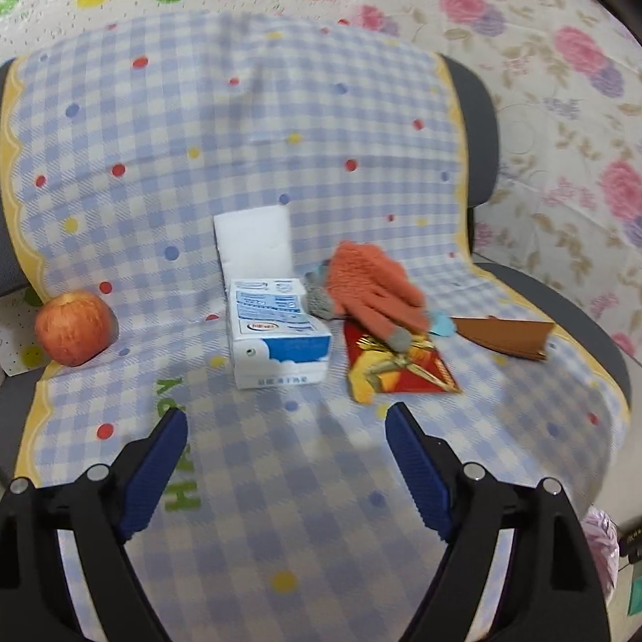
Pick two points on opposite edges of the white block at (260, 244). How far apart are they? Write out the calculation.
True size ≈ 7.0 cm
Endpoints: (217, 250), (291, 240)
Apparent size = √((291 − 217)² + (250 − 240)²) = 75 px
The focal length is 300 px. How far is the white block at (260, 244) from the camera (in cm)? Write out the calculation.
Depth = focal length × true size / apparent size = 300 × 7.0 / 75 = 28.0 cm
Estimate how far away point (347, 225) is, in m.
0.340
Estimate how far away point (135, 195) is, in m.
0.231
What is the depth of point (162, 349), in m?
0.257
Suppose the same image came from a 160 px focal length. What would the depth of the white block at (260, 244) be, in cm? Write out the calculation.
Depth = focal length × true size / apparent size = 160 × 7.0 / 75 = 14.9 cm
